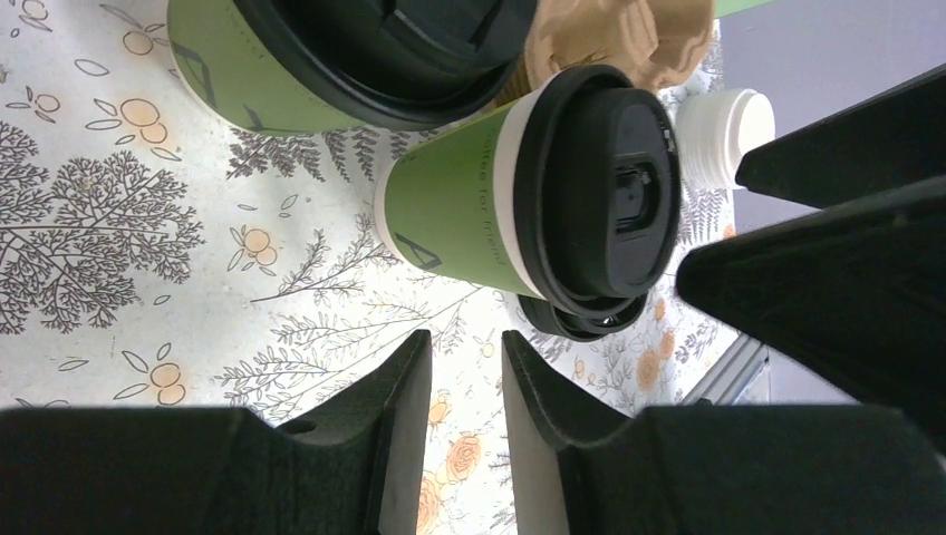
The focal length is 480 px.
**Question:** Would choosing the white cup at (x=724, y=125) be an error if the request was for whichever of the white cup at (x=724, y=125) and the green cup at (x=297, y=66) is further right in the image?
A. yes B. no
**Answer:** B

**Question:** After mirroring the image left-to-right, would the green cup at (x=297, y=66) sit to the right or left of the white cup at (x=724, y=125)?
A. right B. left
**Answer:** A

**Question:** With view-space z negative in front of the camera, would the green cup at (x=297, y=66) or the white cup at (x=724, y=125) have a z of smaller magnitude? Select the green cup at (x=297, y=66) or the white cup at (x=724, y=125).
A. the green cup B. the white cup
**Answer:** A

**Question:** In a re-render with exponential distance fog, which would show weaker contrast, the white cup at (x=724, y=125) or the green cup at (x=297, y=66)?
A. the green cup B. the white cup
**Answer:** B

